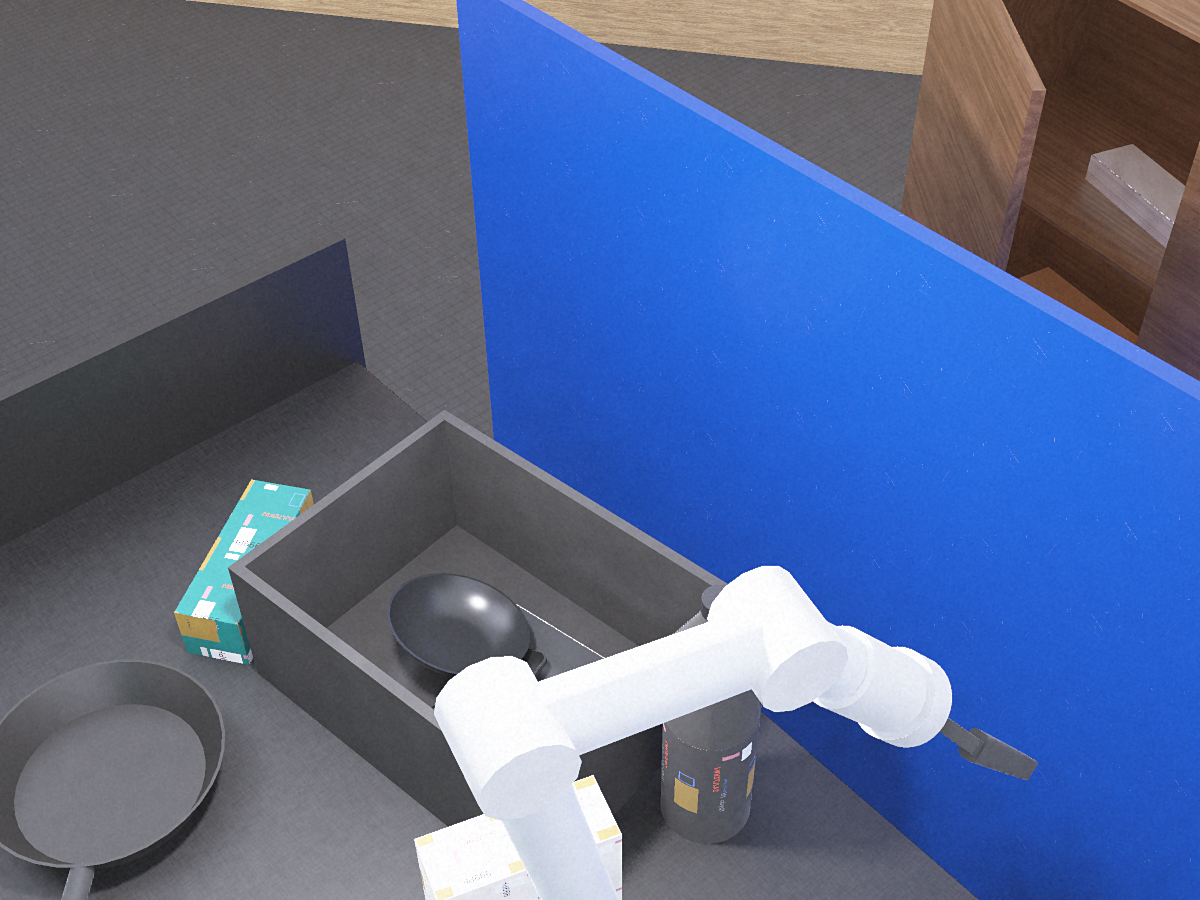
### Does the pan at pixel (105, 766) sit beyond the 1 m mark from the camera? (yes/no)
Yes

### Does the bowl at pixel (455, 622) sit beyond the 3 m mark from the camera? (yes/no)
No

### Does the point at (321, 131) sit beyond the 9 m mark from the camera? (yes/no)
No

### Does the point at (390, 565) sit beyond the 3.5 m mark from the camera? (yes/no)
No

